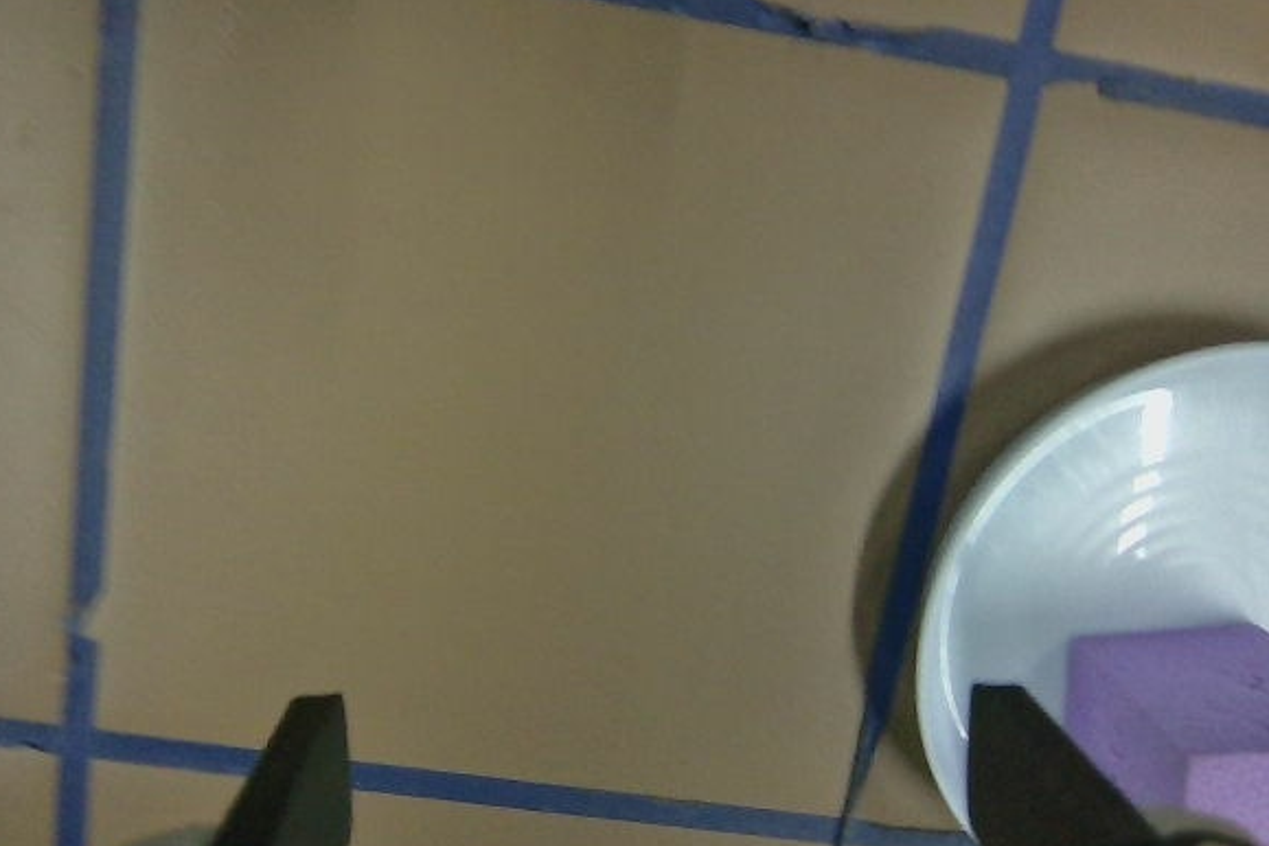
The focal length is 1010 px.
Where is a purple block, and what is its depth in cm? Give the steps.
Pixel: (1167, 706)
Edge pixels: (1168, 632), (1168, 807)
Apparent size = 807 - 632 = 175 px
True size ≈ 5.6 cm
Distance from the camera = focal length × true size / apparent size = 1010 × 5.6 / 175 = 32.3 cm
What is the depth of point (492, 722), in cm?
33.2
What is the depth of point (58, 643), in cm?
32.0
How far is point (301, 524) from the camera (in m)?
0.31
